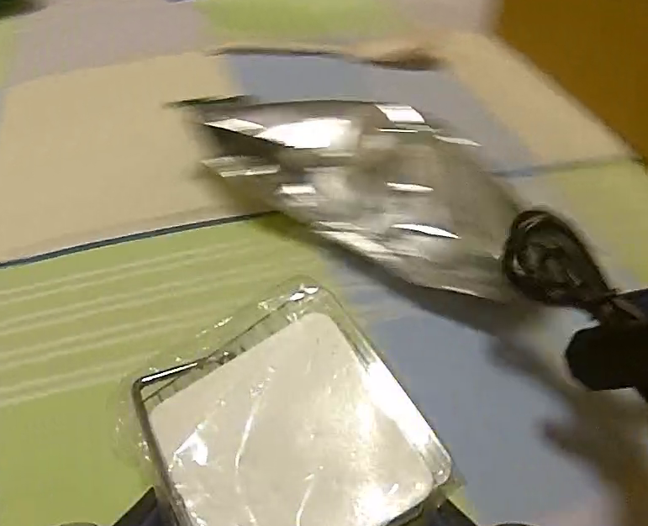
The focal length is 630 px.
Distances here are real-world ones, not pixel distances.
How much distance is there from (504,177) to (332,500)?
0.246m

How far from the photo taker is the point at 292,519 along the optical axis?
0.416 feet

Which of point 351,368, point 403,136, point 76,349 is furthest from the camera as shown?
point 403,136

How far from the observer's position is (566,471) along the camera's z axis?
8.01 inches

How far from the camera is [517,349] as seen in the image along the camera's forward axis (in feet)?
0.798

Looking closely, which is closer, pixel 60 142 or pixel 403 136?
pixel 403 136

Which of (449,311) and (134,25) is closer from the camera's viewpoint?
(449,311)

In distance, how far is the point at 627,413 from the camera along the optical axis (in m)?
0.225

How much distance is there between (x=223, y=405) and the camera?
0.144m

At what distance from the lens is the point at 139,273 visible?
0.255 m

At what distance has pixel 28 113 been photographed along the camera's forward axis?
0.340 metres

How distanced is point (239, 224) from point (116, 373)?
9.4 centimetres

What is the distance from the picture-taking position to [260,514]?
0.128 meters

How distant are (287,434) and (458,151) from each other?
16.8cm

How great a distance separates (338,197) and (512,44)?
280 mm

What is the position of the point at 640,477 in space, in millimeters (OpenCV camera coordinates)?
(120, 76, 203)

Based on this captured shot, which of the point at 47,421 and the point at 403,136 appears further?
the point at 403,136

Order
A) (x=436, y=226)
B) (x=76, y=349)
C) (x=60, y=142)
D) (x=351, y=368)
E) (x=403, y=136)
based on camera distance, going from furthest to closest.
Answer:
(x=60, y=142), (x=403, y=136), (x=436, y=226), (x=76, y=349), (x=351, y=368)

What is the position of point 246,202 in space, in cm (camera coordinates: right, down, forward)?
(-3.6, -2.9, 29.4)

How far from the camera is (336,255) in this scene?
0.896 ft

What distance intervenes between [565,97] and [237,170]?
269 mm

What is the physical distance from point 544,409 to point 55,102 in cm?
31.6

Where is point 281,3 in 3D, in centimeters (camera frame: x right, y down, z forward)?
(-3.3, -21.3, 48.1)
